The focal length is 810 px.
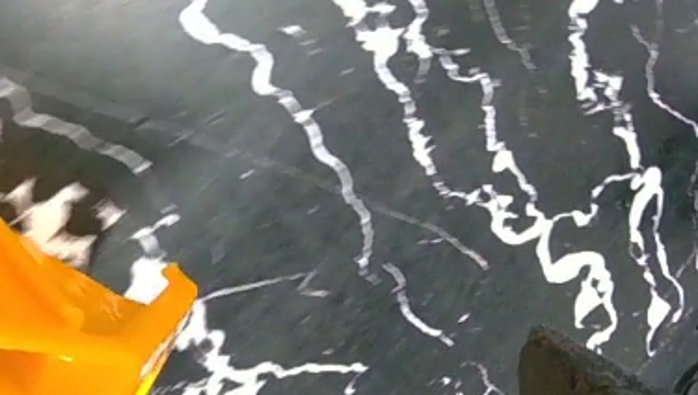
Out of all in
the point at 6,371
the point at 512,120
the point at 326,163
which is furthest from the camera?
the point at 512,120

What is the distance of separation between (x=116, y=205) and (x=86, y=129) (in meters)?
0.02

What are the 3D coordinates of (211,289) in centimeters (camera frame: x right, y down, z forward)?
(-3.6, 2.4, 20.8)

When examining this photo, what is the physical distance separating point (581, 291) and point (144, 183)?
20.1 centimetres

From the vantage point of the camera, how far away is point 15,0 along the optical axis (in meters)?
0.15

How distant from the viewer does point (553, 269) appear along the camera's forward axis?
11.98 inches

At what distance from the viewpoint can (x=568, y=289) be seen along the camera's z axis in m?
0.32

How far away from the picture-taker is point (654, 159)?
31.7 cm

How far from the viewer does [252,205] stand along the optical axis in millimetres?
206

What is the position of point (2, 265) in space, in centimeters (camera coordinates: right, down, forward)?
(-5.8, 1.1, 13.2)

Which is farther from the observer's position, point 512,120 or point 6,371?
point 512,120

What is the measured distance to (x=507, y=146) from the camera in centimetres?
26.0

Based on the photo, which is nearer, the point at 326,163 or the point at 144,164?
the point at 144,164

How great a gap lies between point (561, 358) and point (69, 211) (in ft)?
0.36

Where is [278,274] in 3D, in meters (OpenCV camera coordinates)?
(-0.020, 0.021, 0.221)

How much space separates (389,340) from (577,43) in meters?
0.11

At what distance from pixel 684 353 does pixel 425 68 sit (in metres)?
0.26

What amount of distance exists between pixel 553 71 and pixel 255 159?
0.359 ft

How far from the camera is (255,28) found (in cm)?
18.8

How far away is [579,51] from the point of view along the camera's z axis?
26.4 centimetres

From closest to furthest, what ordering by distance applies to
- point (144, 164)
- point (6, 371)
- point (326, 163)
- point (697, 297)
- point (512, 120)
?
point (6, 371) < point (144, 164) < point (326, 163) < point (512, 120) < point (697, 297)

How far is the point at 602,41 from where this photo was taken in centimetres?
26.9
